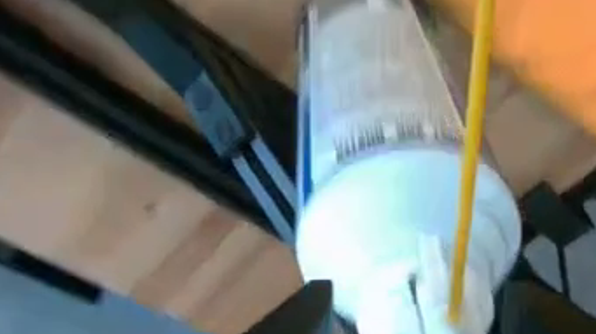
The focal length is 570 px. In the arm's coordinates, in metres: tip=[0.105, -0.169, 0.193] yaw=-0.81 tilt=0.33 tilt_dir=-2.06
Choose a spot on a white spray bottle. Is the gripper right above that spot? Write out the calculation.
White spray bottle: pixel (395, 217)
Going straight down, the gripper lands at: (358, 57)
Error right in the image ≈ 0.002 m
Error up in the image ≈ -0.013 m
Image right, in the arm's axes = (cos(yaw), sin(yaw)) = (cos(-0.81), sin(-0.81)) = (0.689, -0.724)
Image up, in the arm's axes = (-sin(yaw), cos(yaw)) = (0.724, 0.689)
Move = error right × image right + error up × image up = 0.002 × (0.689, -0.724) + (-0.013) × (0.724, 0.689) = (-0.008, -0.010) m
New position = tip + move = (0.105, -0.169) + (-0.008, -0.010) = (0.097, -0.179) m
Length of the move = √((-0.008)² + (-0.010)²) = 0.013 m
Lined up (within 0.02 m)? 0.013 < 0.02, so yes
